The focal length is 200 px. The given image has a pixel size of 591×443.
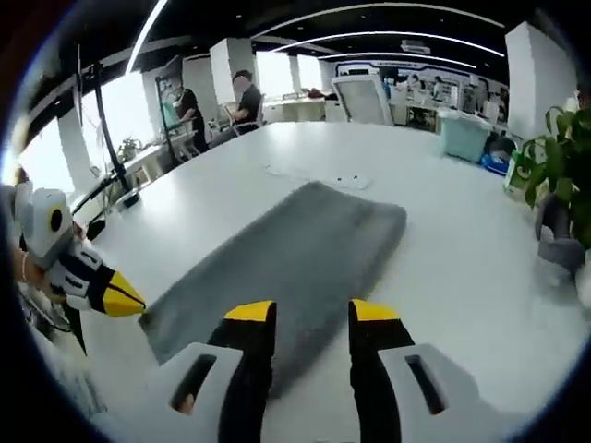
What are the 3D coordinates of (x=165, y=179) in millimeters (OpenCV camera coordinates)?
(-522, -132, 582)

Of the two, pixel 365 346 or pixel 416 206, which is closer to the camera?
pixel 365 346

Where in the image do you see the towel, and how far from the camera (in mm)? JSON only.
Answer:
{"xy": [295, 249], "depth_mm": 231}

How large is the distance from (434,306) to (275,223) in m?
0.22

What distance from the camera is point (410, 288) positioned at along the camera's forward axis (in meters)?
0.17

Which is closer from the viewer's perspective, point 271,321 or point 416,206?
point 271,321

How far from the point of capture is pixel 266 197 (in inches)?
14.05

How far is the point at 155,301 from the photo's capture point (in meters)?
0.18

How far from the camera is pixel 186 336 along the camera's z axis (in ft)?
0.48

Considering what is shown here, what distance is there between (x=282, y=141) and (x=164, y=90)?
1706 millimetres

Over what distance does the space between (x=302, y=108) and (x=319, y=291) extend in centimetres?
349.8

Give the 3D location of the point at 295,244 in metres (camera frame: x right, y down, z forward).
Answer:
(-0.012, 0.036, 0.238)

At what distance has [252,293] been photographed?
0.620 feet

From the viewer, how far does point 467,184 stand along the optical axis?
1.045 feet

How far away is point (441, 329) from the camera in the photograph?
126mm

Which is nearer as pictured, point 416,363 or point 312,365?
point 416,363

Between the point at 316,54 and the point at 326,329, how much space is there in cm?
782.4

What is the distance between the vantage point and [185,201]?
39.8cm
